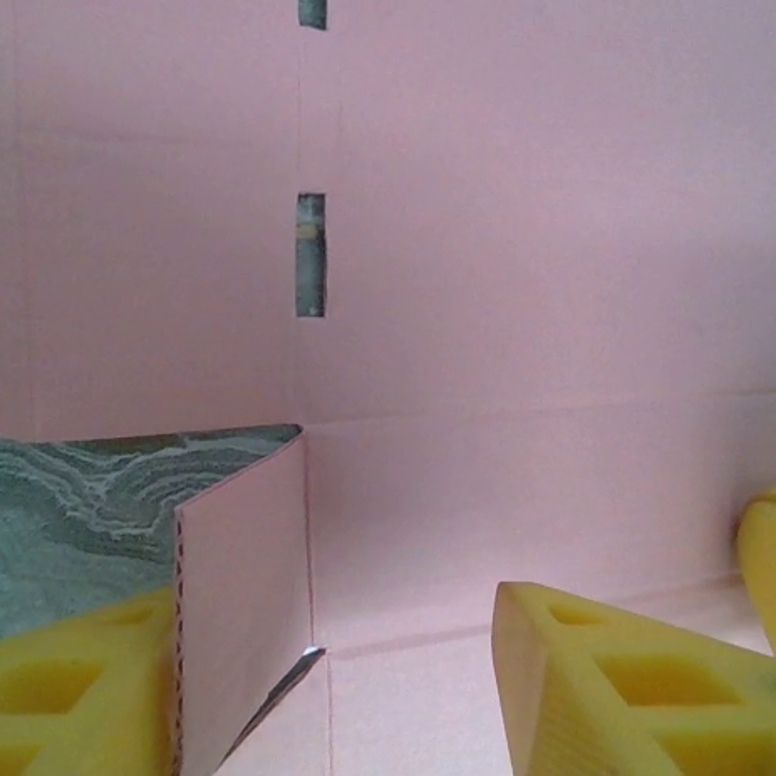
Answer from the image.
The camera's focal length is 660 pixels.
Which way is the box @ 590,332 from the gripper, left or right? right
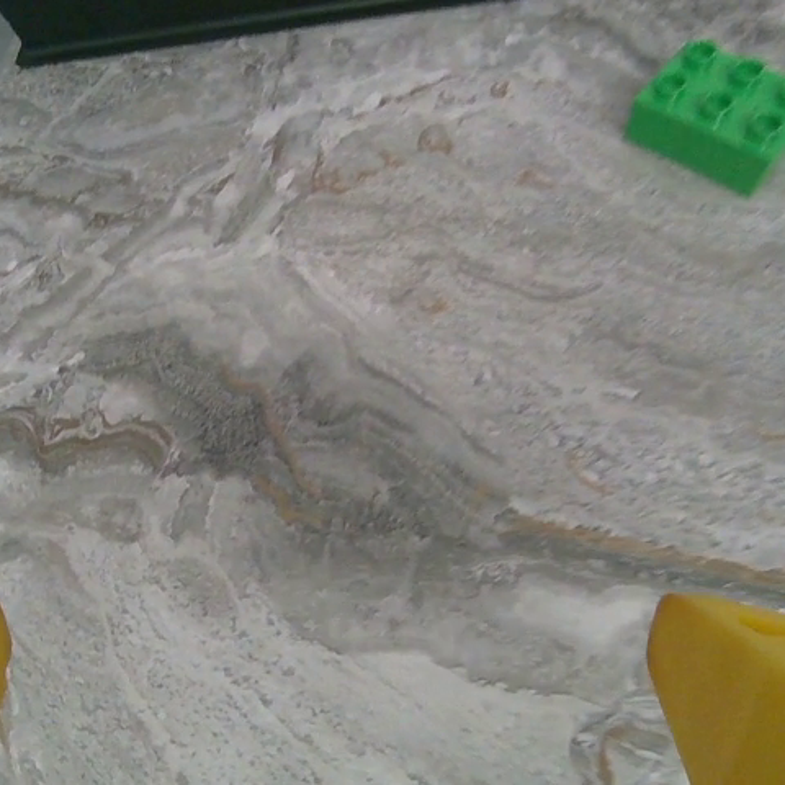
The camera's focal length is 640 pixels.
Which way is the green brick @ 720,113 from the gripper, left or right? right
